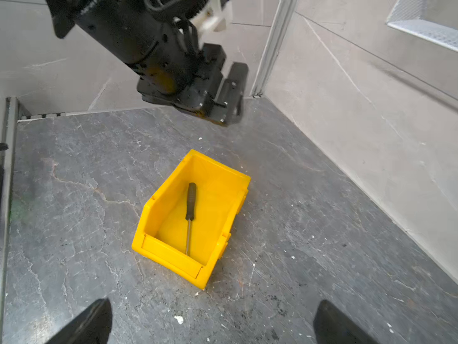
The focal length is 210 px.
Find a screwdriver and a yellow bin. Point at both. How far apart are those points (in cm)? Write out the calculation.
Screwdriver: at (192, 185), depth: about 41.8 cm
Yellow bin: at (213, 204), depth: about 41.4 cm
Gap across the image: about 5.5 cm
Depth gap = 41.8 - 41.4 = 0.4 cm
Distance = sqrt(gap across the image^2 + depth gap^2) = sqrt(5.5^2 + 0.4^2) = 5.5 cm
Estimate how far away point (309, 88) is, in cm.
64.7
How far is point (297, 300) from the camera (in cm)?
33.5
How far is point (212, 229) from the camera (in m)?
0.381
